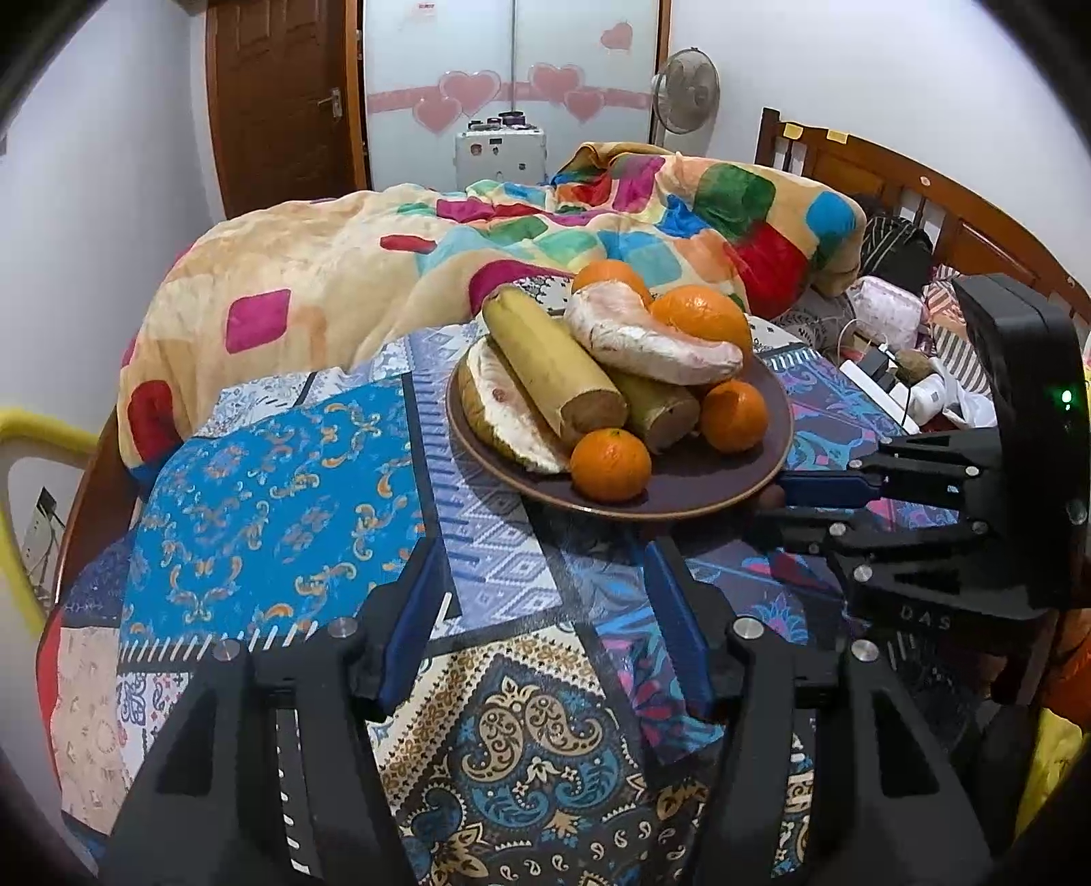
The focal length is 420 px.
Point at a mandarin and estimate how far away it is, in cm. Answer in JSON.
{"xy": [611, 463], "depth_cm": 16.4}
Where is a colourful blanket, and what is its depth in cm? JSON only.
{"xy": [290, 287], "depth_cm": 42.1}
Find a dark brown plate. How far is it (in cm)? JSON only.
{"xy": [695, 481], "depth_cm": 18.6}
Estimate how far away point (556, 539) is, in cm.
17.6
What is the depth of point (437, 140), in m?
1.50
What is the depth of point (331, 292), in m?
0.42
